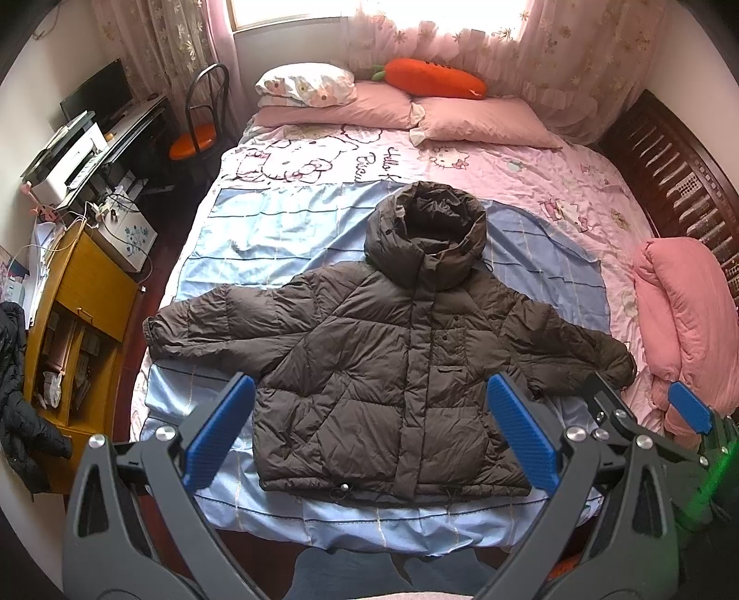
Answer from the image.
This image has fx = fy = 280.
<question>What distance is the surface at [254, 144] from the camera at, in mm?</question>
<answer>about 1012 mm</answer>
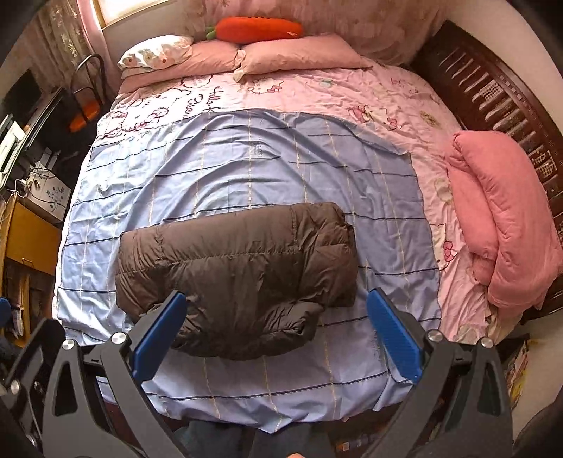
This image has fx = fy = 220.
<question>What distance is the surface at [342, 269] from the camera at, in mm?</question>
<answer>about 454 mm</answer>
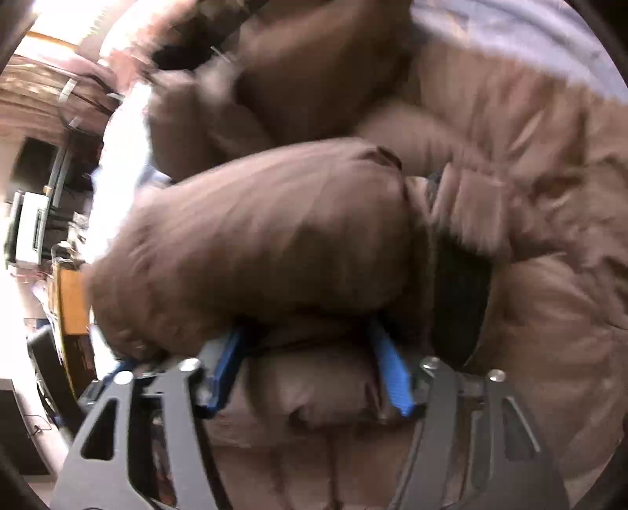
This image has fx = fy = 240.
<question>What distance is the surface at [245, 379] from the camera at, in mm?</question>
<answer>about 91 mm</answer>
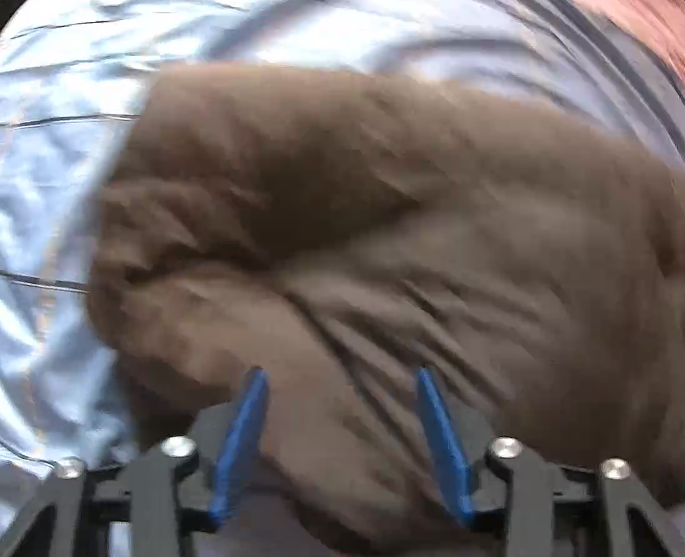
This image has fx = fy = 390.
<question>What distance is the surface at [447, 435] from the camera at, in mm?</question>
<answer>about 84 mm</answer>
